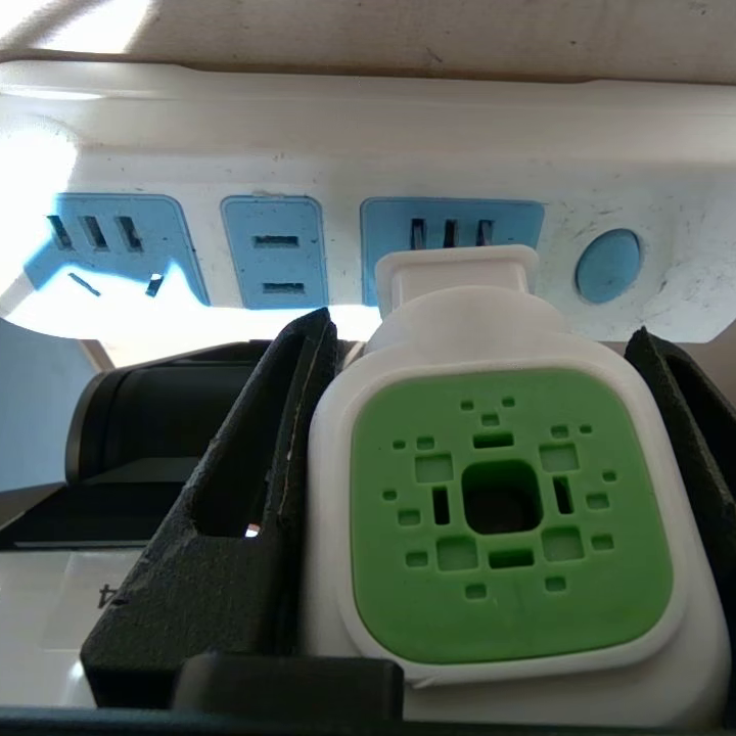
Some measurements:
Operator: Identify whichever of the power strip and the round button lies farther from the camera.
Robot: the round button
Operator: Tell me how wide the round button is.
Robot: 17 millimeters
